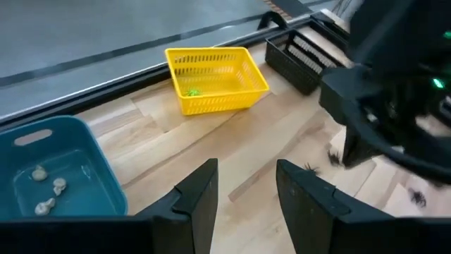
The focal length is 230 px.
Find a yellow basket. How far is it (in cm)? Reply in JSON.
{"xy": [214, 77], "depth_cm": 44.1}
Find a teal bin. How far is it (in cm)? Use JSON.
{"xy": [57, 169], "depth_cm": 27.8}
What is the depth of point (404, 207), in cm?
37.5
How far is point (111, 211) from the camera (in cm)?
26.6
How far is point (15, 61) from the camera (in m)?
1.373
